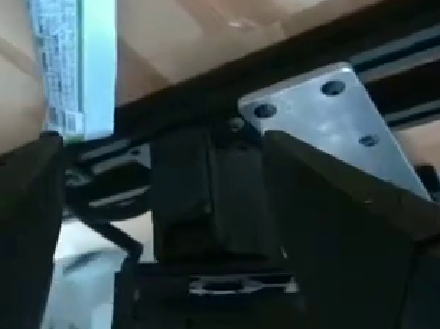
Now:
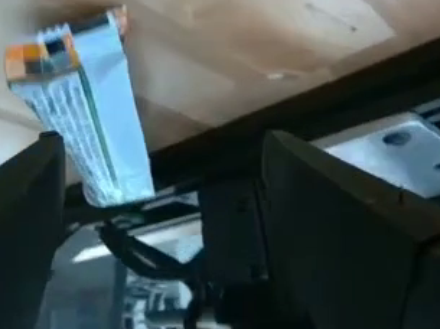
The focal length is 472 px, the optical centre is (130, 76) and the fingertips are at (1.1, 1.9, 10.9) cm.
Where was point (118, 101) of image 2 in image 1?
[102, 5]
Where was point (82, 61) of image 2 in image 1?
out of view
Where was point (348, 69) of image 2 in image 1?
[297, 29]
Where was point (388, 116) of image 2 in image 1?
[327, 65]
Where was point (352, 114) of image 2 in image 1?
[297, 66]
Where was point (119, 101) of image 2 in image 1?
[103, 6]
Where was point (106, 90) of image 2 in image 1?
out of view
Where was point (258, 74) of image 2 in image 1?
[223, 20]
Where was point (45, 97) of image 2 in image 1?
out of view
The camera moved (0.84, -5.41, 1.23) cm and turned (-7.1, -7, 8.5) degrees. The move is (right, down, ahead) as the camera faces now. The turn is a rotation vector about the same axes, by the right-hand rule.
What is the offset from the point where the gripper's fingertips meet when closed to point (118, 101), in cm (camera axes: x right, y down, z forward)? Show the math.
Same point in image 1: (102, 5)
Lens distortion: small
Corrected for the turn = (102, 5) rotated by (7.1, 7, -8.5) degrees = (145, -55)
Shift in y = -55 − 101 = -156 px
Pixels from centre = -55 − 76 = -131 px
Depth = (focal length × move down − pixels from centre × move ahead) / shift = (472 × (-5.41) − (-131) × 1.23) / (-156) = (-2553.52 − (-161.13)) / (-156) = -2392.39 / (-156) = 15.3 cm
Right of the camera = (x − centre x) × depth / focal length = (118 − 130) × 15.3 / 472 = -0.4 cm
Down from the camera = (y − centre y) × depth / focal length = (101 − 76) × 15.3 / 472 = 0.8 cm
From the fingertips = (right, down, depth) − fingertips = (-0.4, 0.8, 15.3) − (1.1, 1.9, 10.9) = (-1.5, -1.1, 4.4) cm
Between the fingers? no
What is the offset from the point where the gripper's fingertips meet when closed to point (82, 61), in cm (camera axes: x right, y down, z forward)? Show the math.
Same point in image 1: out of view, so can't triangulate
Depth ≈ 13.8 cm
Right of the camera = (x − centre x) × depth / focal length = (82 − 130) × 13.8 / 472 = -1.4 cm
Down from the camera = (y − centre y) × depth / focal length = (61 − 76) × 13.8 / 472 = -0.4 cm
From the fingertips = (right, down, depth) − fingertips = (-1.4, -0.4, 13.8) − (1.1, 1.9, 10.9) = (-2.5, -2.3, 2.9) cm
Between the fingers? no
